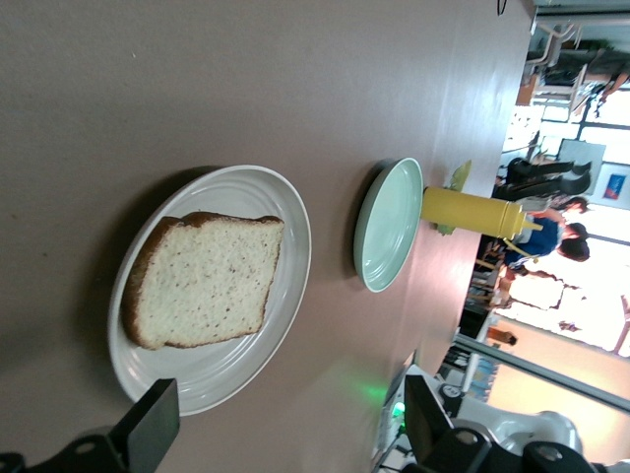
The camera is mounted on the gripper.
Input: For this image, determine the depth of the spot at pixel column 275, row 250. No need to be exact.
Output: The z-distance from the camera to the spot at pixel column 275, row 250 is 34cm.
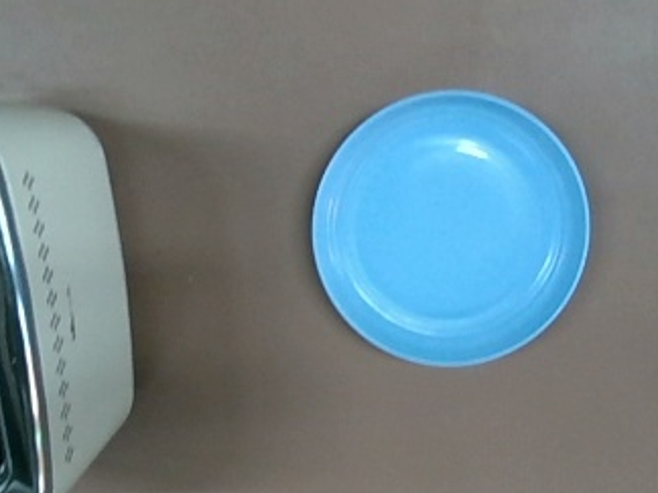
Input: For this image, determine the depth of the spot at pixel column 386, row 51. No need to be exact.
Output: The z-distance from the camera to the spot at pixel column 386, row 51 is 56cm.
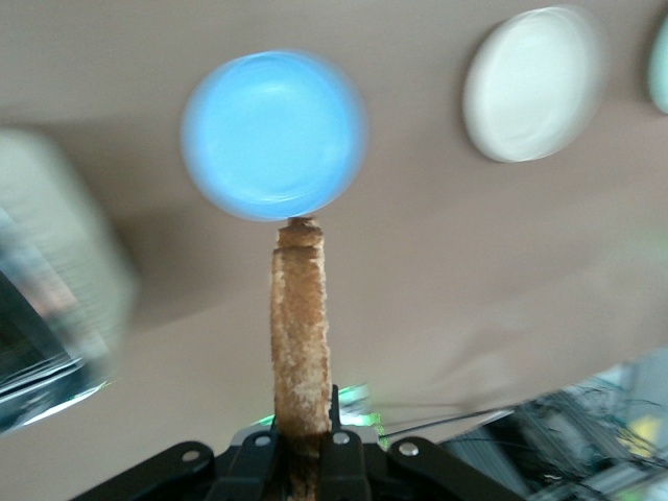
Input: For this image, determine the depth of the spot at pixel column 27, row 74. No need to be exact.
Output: The z-distance from the camera to the spot at pixel column 27, row 74 is 41cm.
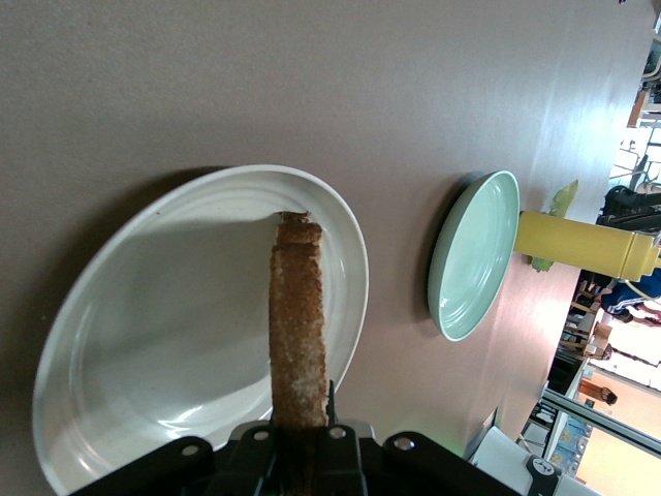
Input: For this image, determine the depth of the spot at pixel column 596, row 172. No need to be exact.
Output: The z-distance from the camera to the spot at pixel column 596, row 172 is 100cm.
